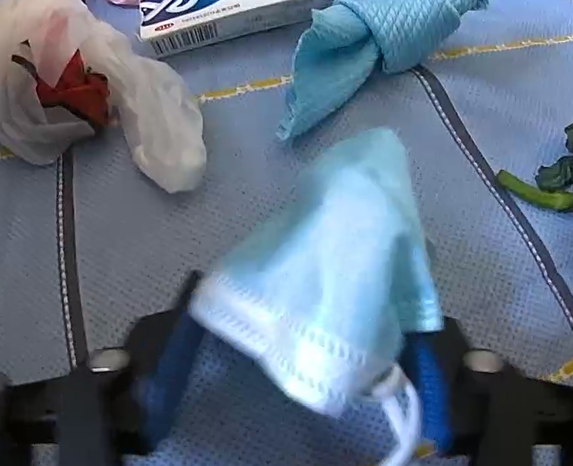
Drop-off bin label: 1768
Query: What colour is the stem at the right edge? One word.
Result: Green
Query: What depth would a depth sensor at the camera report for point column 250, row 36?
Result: About 193 millimeters.
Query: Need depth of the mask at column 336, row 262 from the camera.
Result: About 90 millimeters.
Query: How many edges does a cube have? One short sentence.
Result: A cube has twelve edges.
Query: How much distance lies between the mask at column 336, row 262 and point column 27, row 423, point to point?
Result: About 74 millimeters.
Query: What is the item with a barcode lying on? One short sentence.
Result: The item with a barcode is lying on a striped cloth.
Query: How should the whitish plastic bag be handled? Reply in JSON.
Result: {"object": "whitish plastic bag", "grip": "gentle pinch on a gathered fold", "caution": "avoid tearing the thin plastic"}
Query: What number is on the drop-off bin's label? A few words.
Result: Bin label 1768
